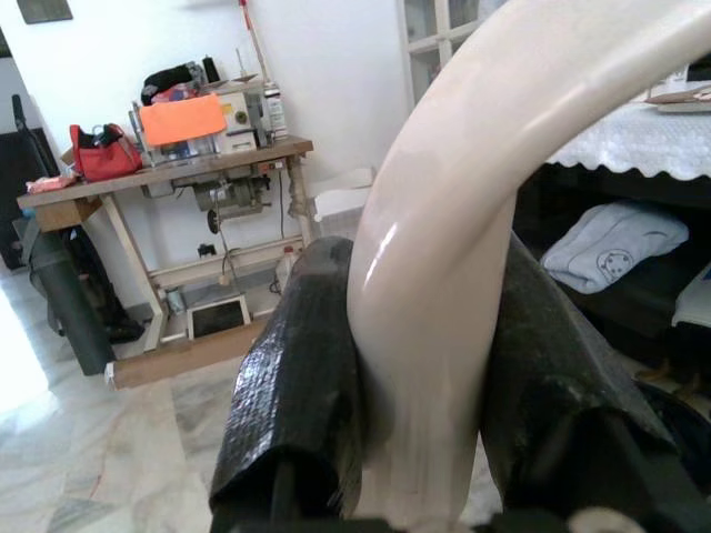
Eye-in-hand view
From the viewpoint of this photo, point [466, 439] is 73 millimetres away.
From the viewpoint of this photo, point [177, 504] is 1057 millimetres away.
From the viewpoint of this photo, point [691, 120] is 707 millimetres away.
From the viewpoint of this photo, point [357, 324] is 62 millimetres away.
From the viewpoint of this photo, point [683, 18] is 61 millimetres away.
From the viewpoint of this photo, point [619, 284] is 828 millimetres away.
